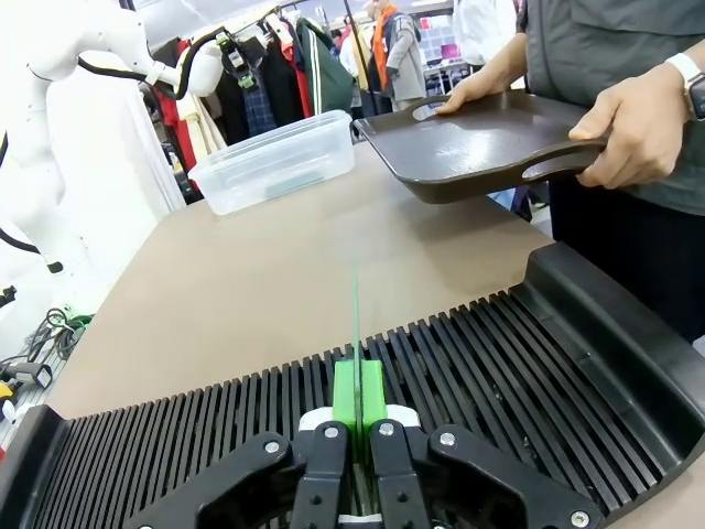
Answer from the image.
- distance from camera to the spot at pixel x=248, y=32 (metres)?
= 0.710
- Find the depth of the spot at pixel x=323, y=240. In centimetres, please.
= 49.8
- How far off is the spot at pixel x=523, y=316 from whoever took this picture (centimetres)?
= 25.2
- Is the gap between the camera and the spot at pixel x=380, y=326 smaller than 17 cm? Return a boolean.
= false
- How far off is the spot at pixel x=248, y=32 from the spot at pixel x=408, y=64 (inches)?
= 100.4
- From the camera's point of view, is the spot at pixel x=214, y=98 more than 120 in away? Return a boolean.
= false
